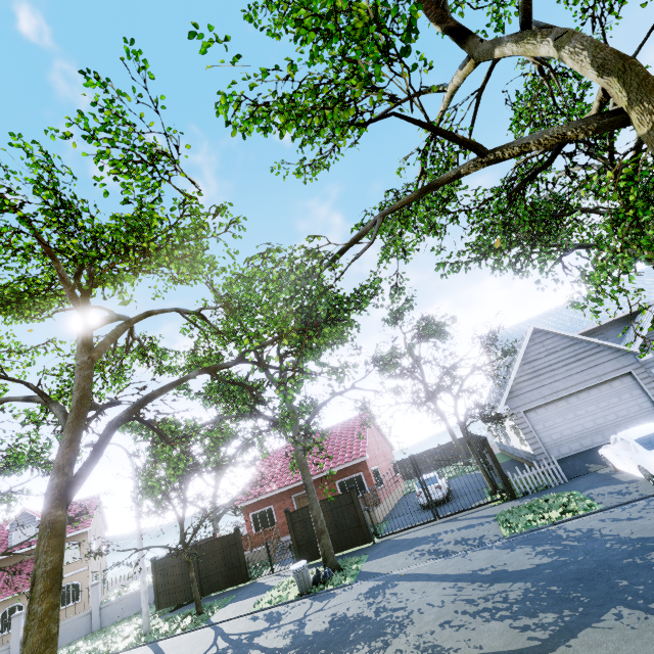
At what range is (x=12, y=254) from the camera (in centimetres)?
1055

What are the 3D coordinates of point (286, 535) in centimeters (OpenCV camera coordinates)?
(-274, 1419, 2220)

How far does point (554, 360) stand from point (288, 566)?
16890 millimetres

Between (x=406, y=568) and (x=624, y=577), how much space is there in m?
6.63

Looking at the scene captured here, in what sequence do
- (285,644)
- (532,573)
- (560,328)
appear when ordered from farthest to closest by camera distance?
(560,328) → (285,644) → (532,573)

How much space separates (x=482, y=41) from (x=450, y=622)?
455 inches

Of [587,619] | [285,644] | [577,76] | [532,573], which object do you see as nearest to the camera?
[587,619]

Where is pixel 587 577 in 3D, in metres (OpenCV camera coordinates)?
(5.28, 5.09, 6.64)

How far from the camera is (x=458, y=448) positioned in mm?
29797

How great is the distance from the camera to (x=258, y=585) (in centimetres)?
1579

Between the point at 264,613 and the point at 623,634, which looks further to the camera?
the point at 264,613

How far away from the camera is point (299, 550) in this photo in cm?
1636

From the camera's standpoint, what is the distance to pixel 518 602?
21.9 ft

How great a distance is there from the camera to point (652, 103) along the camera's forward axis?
3.95m

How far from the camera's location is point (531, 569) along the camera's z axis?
25.6ft

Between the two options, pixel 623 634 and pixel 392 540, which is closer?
pixel 623 634

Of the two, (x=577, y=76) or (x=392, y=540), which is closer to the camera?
(x=577, y=76)

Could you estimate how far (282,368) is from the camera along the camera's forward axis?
649cm

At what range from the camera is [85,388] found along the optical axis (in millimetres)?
8062

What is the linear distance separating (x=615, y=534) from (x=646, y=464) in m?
3.20

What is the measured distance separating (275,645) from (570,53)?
1416 centimetres

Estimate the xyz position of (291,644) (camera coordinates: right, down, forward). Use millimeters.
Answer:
(-927, 8339, 8594)

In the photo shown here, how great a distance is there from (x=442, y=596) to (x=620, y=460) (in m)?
8.12
